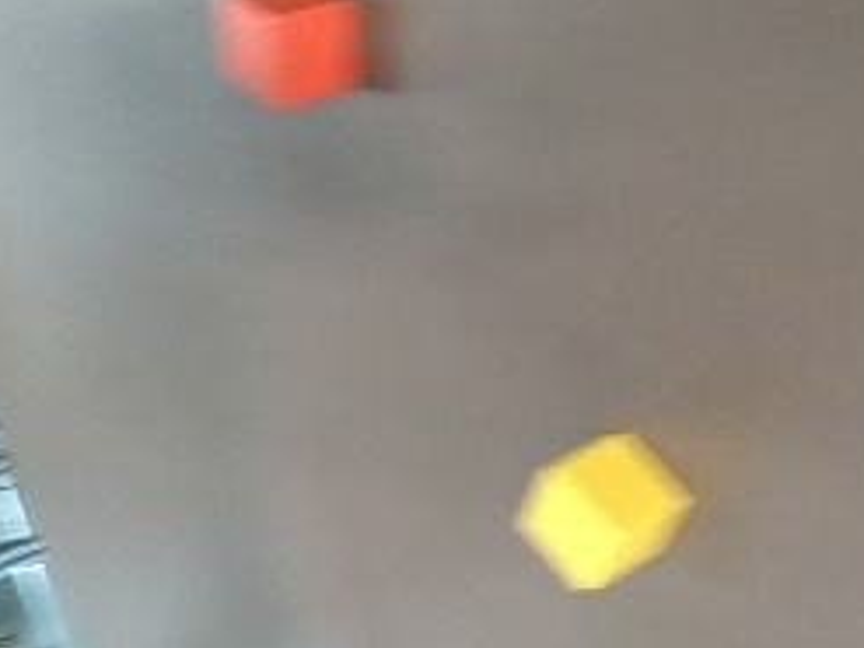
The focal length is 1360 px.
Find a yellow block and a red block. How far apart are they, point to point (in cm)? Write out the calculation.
Yellow block: at (603, 509), depth ≈ 65.7 cm
Red block: at (292, 33), depth ≈ 69.0 cm
Gap across the image ≈ 29.0 cm
Depth gap = 69.0 - 65.7 = 3.3 cm
Total distance = √(gap across the image² + depth gap²) = √(29.0² + 3.3²) = 29.2 cm
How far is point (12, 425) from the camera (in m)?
1.499
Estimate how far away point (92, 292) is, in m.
1.149
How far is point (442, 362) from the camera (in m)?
0.787
